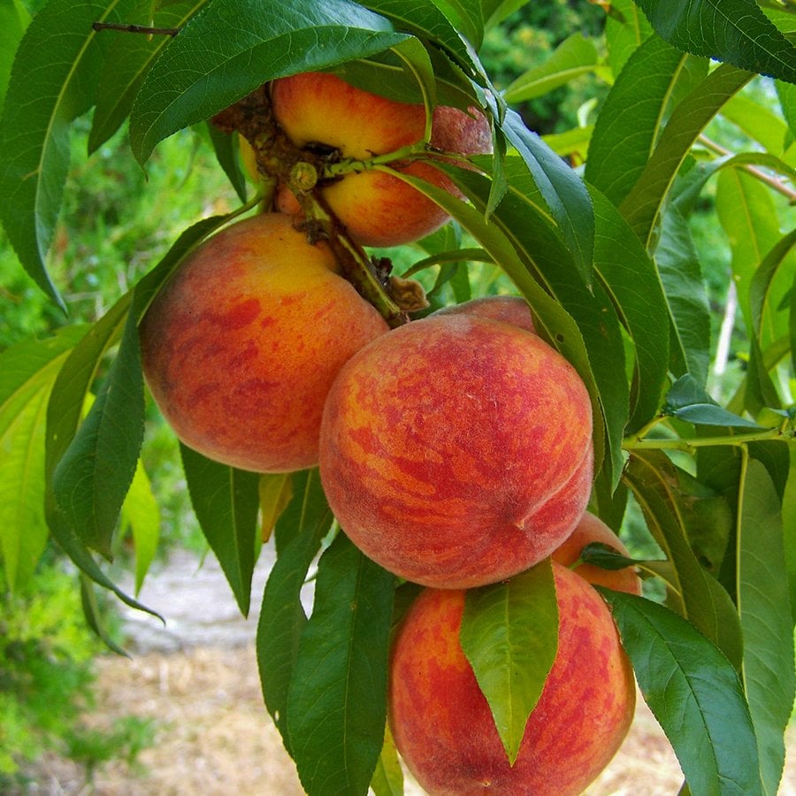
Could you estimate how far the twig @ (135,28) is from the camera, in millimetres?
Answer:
Roughly 400 mm.
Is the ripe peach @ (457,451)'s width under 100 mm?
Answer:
yes
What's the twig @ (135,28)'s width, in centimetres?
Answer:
Probably around 0.2 cm.
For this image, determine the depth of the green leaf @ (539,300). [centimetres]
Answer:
I'd estimate 38.8 cm.
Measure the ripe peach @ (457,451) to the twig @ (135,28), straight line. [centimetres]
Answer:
Roughly 15.3 cm.
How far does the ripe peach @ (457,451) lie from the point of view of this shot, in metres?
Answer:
0.364 m or so.
